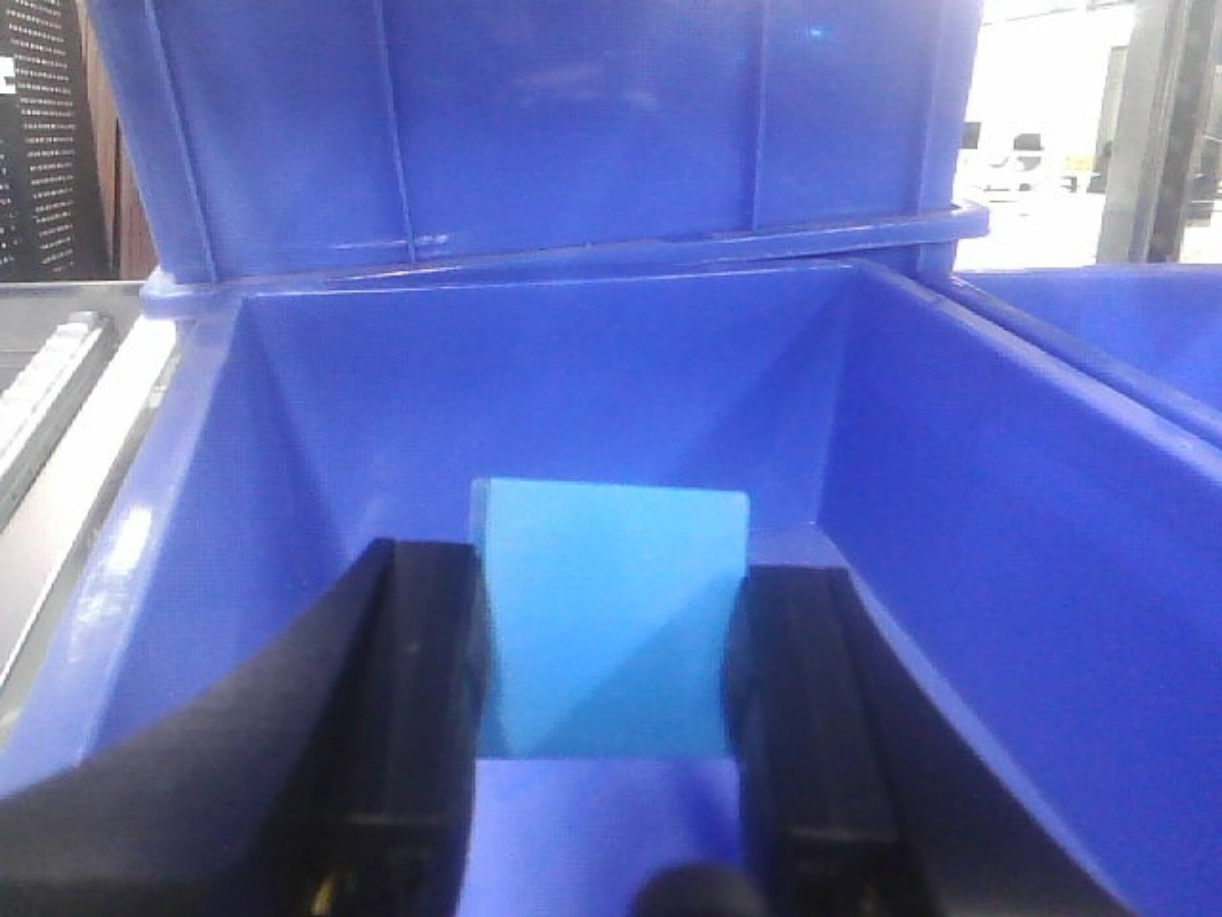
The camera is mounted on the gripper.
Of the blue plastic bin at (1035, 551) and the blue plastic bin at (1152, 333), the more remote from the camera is the blue plastic bin at (1152, 333).
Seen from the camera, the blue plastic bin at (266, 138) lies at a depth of 440 millimeters.
